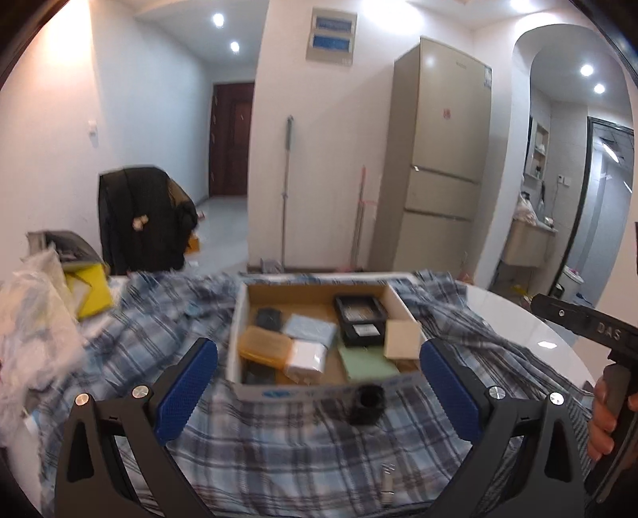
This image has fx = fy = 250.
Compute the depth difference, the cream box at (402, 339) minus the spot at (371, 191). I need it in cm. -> -139.8 cm
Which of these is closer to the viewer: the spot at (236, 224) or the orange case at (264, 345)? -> the orange case at (264, 345)
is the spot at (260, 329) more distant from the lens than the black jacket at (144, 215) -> nope
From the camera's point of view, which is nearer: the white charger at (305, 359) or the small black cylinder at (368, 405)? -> the small black cylinder
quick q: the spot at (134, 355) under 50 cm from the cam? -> yep
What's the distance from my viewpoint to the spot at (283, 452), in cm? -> 18.4 cm
